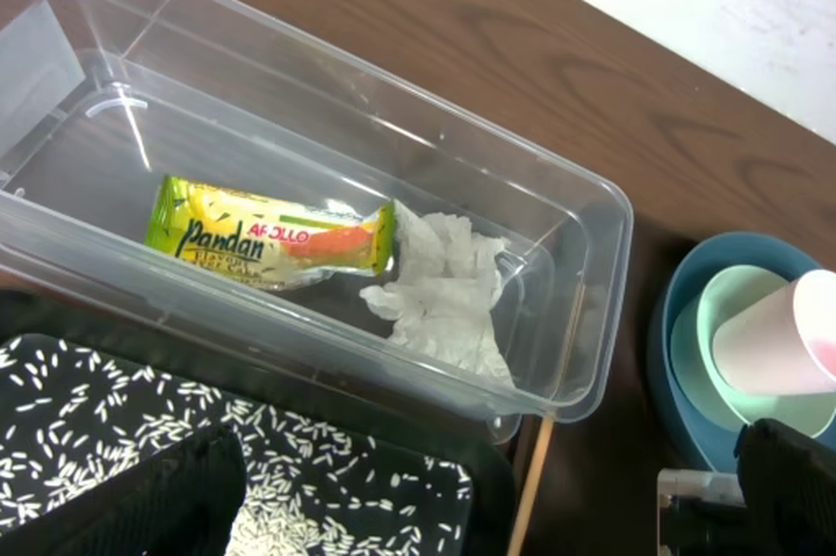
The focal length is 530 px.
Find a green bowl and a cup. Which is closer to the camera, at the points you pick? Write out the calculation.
Green bowl: pixel (743, 283), depth ≈ 37.0 cm
Cup: pixel (802, 345), depth ≈ 30.6 cm
Compare the depths: 30.6 < 37.0
Closer to the camera: cup
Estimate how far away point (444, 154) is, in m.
0.30
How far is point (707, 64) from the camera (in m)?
0.54
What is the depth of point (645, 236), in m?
0.42
